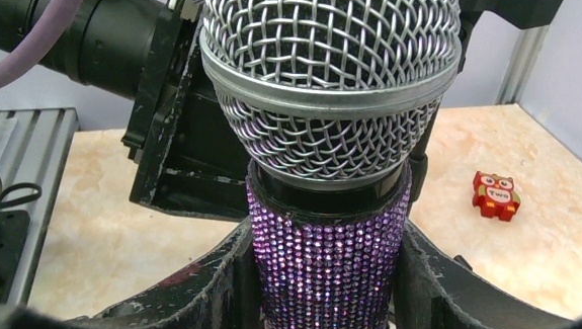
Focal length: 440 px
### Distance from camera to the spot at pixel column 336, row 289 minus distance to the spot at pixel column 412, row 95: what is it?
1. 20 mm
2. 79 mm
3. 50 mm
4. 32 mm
4

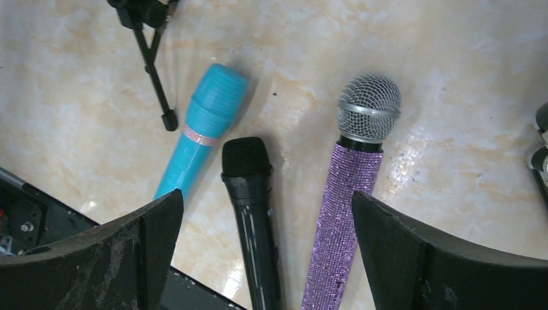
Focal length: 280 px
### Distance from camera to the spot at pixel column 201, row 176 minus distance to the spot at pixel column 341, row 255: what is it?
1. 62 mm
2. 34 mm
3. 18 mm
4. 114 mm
1

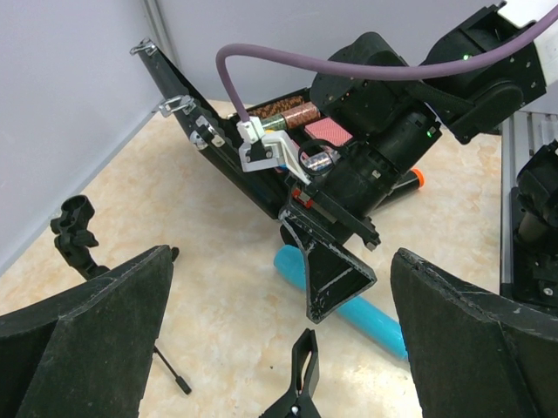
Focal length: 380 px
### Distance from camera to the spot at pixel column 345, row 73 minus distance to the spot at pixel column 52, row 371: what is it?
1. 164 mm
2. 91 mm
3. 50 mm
1

